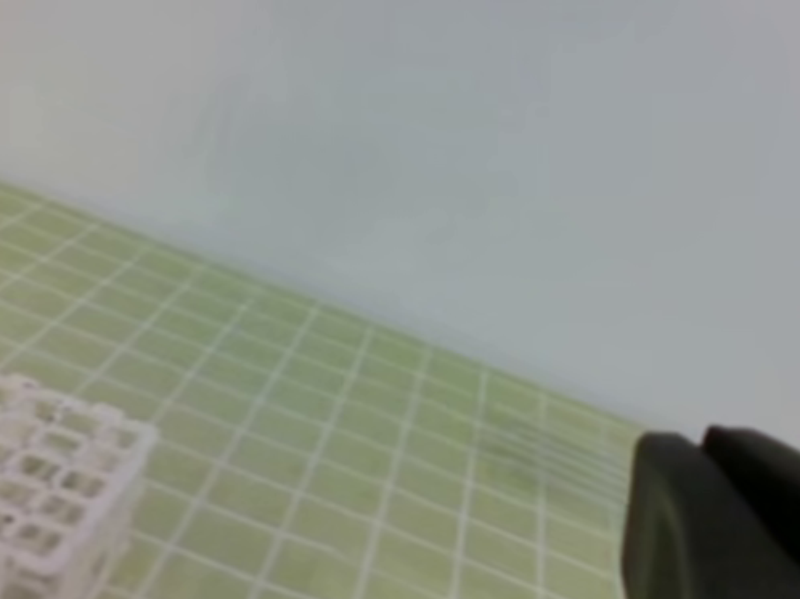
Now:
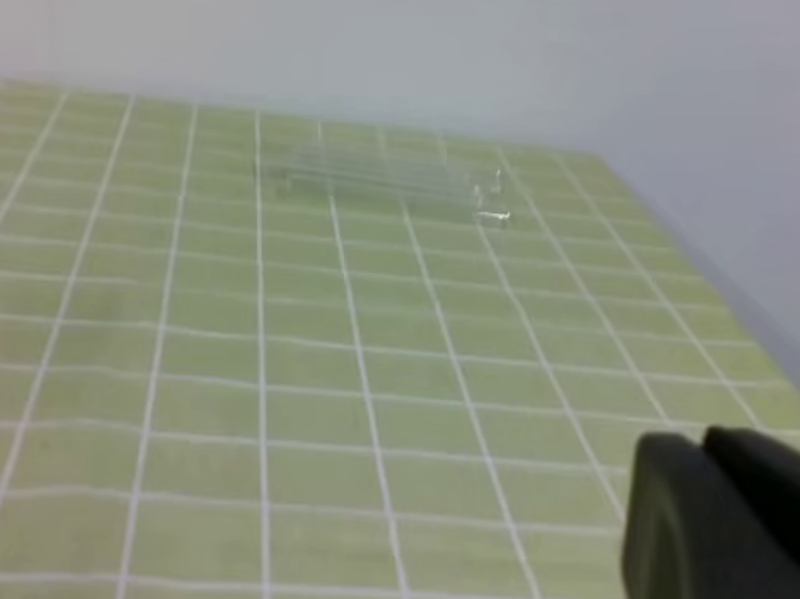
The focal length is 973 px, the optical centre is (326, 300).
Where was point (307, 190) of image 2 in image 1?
[519, 474]
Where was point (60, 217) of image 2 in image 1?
[284, 454]
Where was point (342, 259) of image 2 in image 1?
[540, 574]
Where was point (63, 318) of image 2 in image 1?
[264, 581]
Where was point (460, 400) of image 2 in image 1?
out of view
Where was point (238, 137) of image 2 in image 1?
[462, 392]
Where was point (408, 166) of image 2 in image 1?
[626, 468]
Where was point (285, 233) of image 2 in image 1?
[488, 526]
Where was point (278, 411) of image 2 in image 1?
out of view
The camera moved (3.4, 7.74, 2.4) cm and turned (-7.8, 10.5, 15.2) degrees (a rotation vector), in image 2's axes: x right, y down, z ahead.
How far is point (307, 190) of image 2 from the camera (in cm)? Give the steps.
Same point in image 1: (519, 474)
Lens distortion: small
With the camera's turn undone = (519, 474) rotated by (7.8, -10.5, -15.2) degrees = (359, 307)
Disparity in y = 307 - 190 = 117 px
Pixels from centre = 307 - 300 = 7 px
Depth = (focal length * move down - pixels from centre * move ahead) / disparity = (973 * 7.74 - 7 * 2.4) / 117 = (7531.02 - 16.8) / 117 = 7514.22 / 117 = 64.2 cm
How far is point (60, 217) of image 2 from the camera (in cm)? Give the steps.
Same point in image 1: (284, 454)
Lens distortion: small
With the camera's turn undone = (284, 454) rotated by (7.8, -10.5, -15.2) degrees = (131, 353)
Disparity in y = 353 - 217 = 136 px
Pixels from centre = 353 - 300 = 53 px
Depth = (focal length * move down - pixels from centre * move ahead) / disparity = (973 * 7.74 - 53 * 2.4) / 136 = (7531.02 - 127.2) / 136 = 7403.82 / 136 = 54.4 cm
